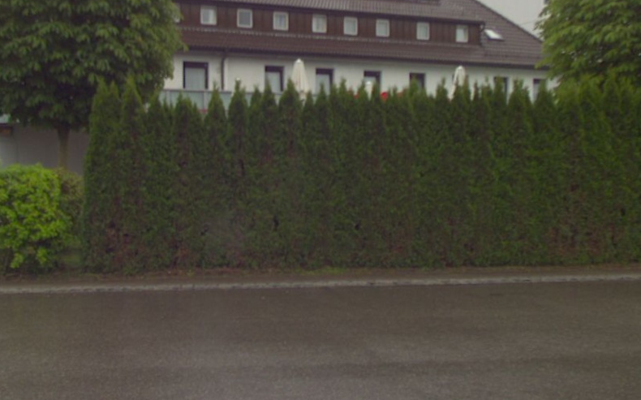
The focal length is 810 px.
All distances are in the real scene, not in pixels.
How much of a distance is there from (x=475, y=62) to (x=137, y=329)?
105 feet

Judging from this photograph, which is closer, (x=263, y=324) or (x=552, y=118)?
(x=263, y=324)

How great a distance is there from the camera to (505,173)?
44.5 ft

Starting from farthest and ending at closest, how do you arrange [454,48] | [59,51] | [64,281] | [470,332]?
[454,48] → [59,51] → [470,332] → [64,281]

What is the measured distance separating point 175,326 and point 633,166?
7.81m

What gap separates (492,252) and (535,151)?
1.74 meters

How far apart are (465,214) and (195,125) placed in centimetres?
454

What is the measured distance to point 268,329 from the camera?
1272 centimetres

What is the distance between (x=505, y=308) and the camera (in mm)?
13498

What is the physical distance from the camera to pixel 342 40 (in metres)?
38.8

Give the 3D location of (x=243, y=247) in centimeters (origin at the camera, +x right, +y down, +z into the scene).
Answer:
(-125, 72, 1281)

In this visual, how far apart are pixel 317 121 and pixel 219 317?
341cm

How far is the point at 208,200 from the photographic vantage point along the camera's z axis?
1266 cm

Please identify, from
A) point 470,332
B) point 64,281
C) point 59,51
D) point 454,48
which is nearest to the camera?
point 64,281

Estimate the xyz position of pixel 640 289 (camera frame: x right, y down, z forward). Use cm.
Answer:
(513, 141, 1396)

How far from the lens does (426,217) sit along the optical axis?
43.6 ft

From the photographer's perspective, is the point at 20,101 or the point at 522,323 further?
the point at 20,101

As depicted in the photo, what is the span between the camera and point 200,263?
1274cm

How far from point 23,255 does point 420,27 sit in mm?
32022

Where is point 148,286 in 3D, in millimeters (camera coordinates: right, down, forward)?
(-2566, 1251, 11817)

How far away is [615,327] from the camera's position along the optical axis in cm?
1380

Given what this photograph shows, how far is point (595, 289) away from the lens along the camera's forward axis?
13789mm
